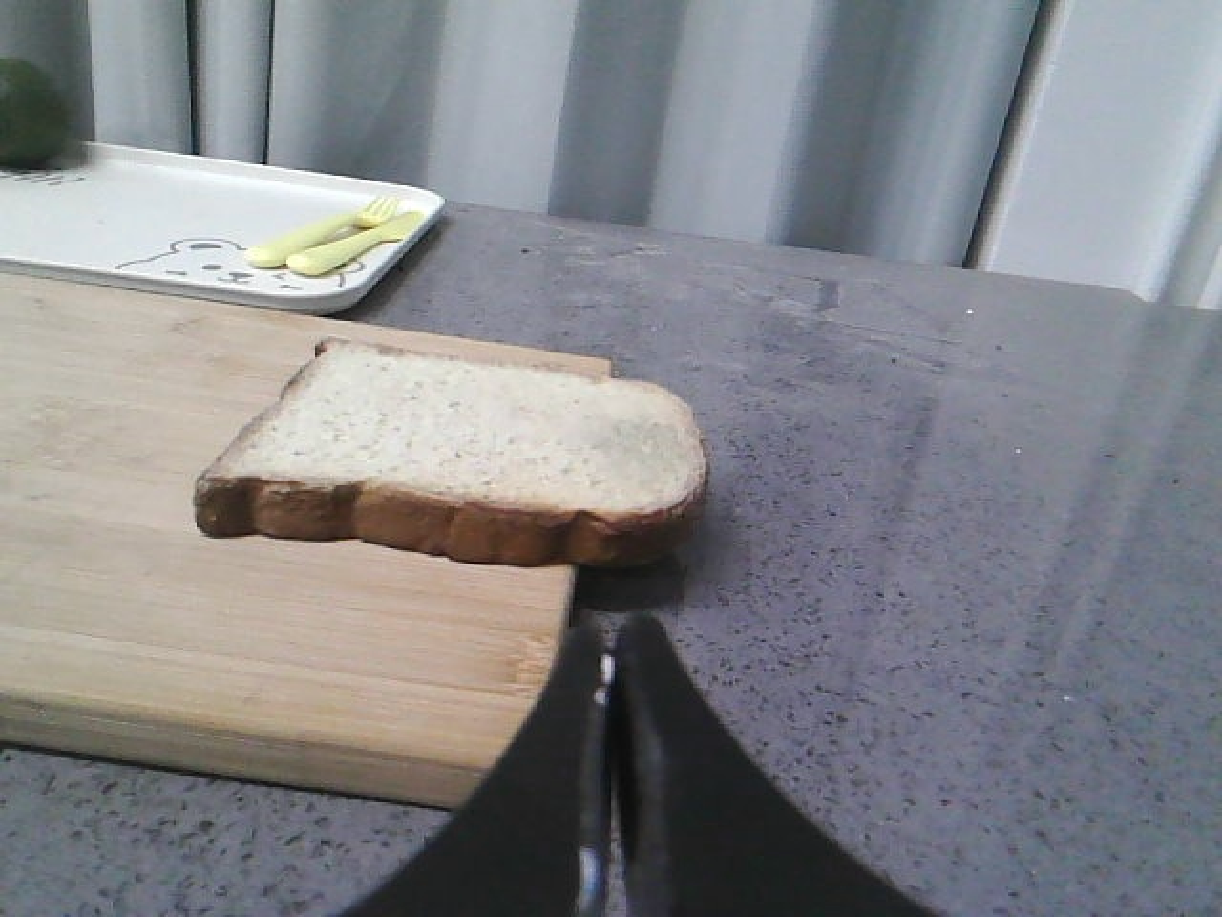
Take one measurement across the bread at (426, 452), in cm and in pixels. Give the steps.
Real size ≈ 13.6 cm
Edges: (239, 434), (704, 480)
Size in pixels = √((704 - 239)² + (480 - 434)²) = 467 px
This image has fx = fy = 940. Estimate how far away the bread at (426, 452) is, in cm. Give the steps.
Depth = focal length × real size / size in pixels = 940 × 13.6 / 467 = 27.4 cm
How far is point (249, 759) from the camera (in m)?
0.198
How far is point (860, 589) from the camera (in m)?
0.298
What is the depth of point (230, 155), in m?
0.729
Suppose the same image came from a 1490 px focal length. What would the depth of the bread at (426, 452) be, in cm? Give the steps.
Depth = focal length × real size / size in pixels = 1490 × 13.6 / 467 = 43.4 cm
